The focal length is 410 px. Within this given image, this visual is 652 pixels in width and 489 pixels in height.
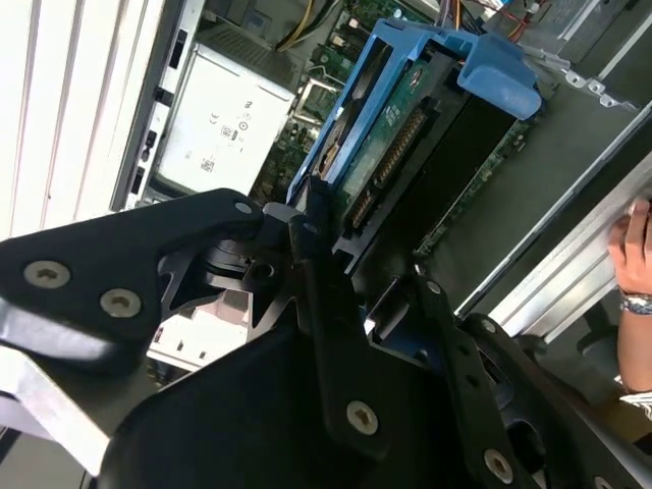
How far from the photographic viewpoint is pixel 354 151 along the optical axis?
14.8 cm

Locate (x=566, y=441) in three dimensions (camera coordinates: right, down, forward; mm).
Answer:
(51, 42, 84)

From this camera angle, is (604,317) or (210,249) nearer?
(210,249)

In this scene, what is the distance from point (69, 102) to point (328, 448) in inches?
21.15

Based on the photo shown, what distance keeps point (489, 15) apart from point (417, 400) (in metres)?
0.384

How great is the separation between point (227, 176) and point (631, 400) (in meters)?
0.826

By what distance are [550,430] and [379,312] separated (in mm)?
55

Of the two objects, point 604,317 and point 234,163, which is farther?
point 604,317

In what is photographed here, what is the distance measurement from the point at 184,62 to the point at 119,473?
290 millimetres

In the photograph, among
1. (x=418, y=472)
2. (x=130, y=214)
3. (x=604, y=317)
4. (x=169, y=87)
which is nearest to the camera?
(x=418, y=472)

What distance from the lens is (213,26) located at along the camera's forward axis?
341 mm

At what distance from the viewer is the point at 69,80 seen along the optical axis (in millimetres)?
452

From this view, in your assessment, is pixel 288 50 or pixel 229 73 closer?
pixel 229 73

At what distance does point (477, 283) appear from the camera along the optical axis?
39.3cm

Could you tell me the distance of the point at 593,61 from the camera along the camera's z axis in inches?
15.99

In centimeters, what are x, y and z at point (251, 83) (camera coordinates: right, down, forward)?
(-5.4, -11.8, 29.9)

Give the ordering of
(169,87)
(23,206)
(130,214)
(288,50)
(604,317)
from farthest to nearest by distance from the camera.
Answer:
(604,317)
(23,206)
(288,50)
(169,87)
(130,214)

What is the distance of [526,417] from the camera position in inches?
3.71

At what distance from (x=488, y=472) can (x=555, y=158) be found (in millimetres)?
389

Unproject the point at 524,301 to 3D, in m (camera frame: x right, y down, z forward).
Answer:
(0.306, 0.089, 0.615)

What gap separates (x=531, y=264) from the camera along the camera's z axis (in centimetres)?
36.4

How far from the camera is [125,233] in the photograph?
0.270 feet

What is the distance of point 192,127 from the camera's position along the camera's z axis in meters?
0.317
